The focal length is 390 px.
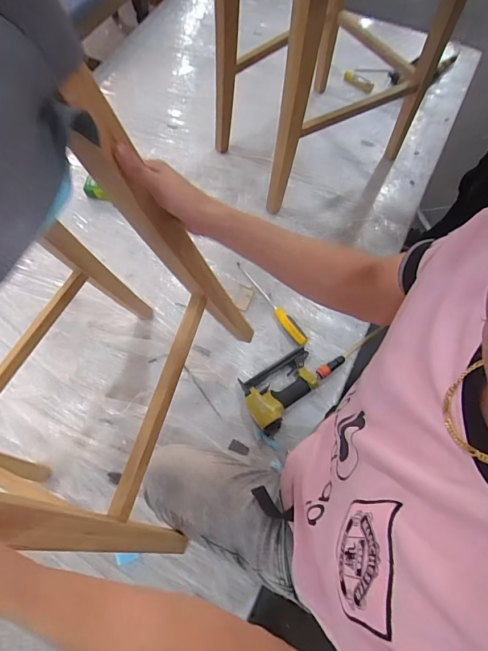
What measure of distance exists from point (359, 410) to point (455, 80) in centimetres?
153.7

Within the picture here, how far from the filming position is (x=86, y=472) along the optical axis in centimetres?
82.9

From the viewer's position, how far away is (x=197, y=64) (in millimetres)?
1377

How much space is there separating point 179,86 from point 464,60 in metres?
1.034

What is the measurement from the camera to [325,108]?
1.349 meters

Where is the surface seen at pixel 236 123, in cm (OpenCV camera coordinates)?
(-2.3, -64.8, 124.6)

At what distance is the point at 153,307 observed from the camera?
3.277 ft

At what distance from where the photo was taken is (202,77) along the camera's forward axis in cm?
136.1

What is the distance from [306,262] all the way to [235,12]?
2.285ft

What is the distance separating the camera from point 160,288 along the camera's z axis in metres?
1.024

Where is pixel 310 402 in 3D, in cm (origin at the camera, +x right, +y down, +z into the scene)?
(15.4, 17.9, 90.1)

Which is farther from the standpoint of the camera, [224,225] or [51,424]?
[51,424]

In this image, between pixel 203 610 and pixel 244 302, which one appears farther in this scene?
pixel 244 302

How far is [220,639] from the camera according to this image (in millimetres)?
320

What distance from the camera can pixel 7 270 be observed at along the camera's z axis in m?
0.269

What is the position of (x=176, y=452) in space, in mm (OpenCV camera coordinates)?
(-132, 248, 761)

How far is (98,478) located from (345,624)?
2.296 ft

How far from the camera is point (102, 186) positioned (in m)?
0.467

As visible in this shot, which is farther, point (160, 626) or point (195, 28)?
point (195, 28)

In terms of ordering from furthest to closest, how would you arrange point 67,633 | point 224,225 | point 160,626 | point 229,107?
point 229,107
point 224,225
point 160,626
point 67,633

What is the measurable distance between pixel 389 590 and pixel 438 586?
0.112 feet

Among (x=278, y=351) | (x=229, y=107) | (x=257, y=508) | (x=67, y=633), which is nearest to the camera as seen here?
(x=67, y=633)

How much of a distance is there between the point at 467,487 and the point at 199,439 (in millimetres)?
712
